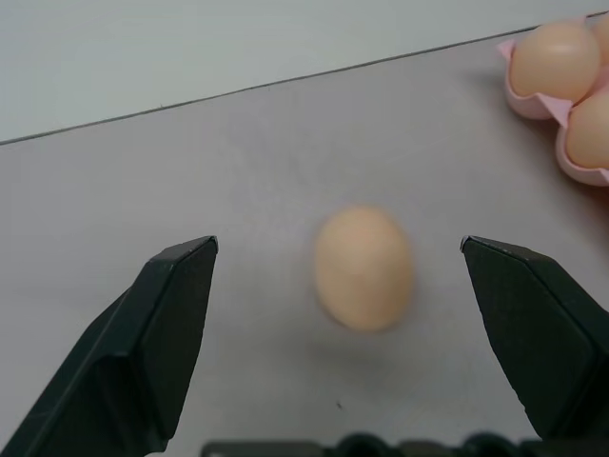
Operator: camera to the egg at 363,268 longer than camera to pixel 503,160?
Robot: No.
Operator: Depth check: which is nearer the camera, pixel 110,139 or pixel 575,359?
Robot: Pixel 575,359.
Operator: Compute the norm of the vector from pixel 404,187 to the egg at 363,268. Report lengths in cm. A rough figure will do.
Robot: 7 cm.
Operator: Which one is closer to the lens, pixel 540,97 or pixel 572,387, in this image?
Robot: Pixel 572,387.
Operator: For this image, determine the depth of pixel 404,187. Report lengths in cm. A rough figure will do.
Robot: 20 cm.
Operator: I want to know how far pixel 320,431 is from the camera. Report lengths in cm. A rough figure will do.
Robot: 14 cm.
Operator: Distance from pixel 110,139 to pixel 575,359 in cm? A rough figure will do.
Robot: 22 cm.
